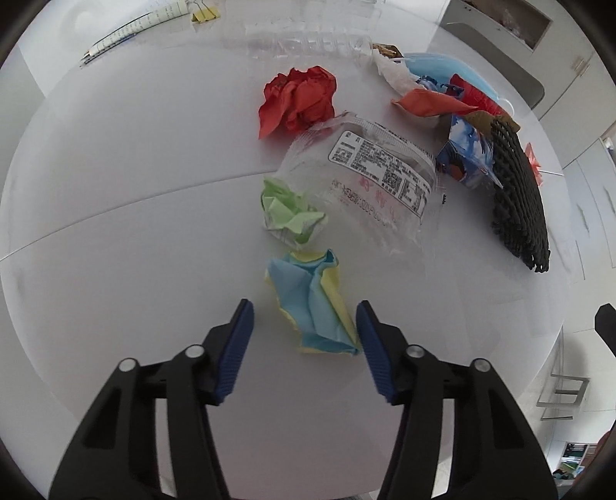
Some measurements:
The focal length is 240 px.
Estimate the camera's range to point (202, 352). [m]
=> About 0.074 m
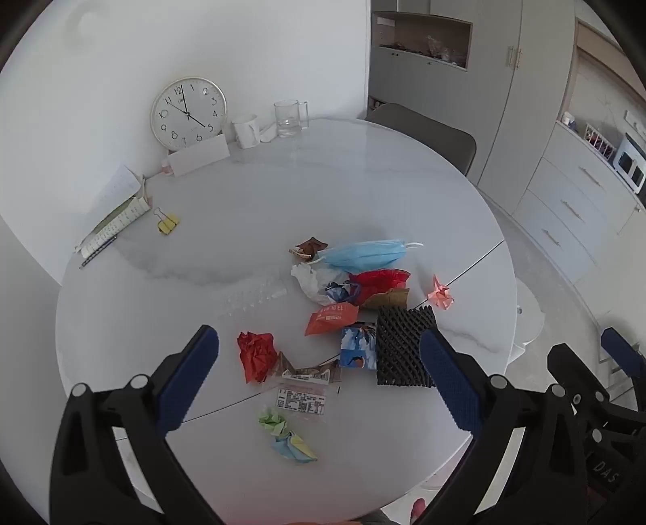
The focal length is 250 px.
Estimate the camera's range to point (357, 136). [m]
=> About 0.763 m
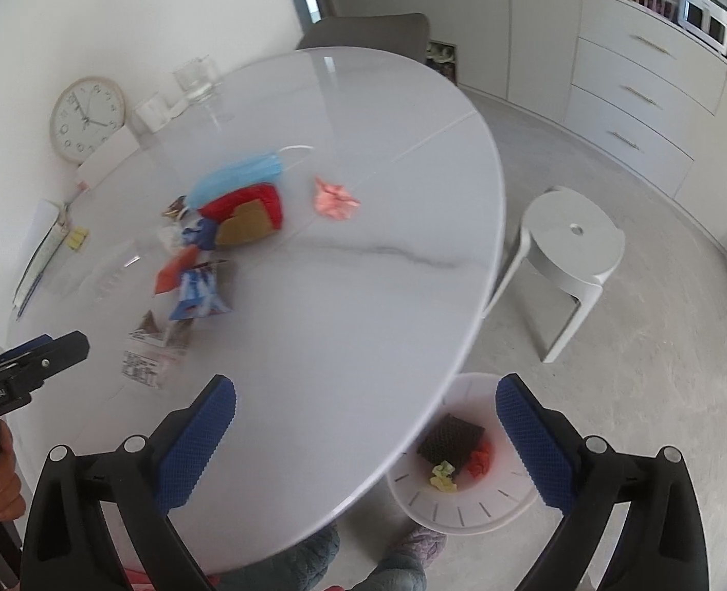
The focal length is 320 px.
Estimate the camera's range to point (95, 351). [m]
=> About 0.326 m
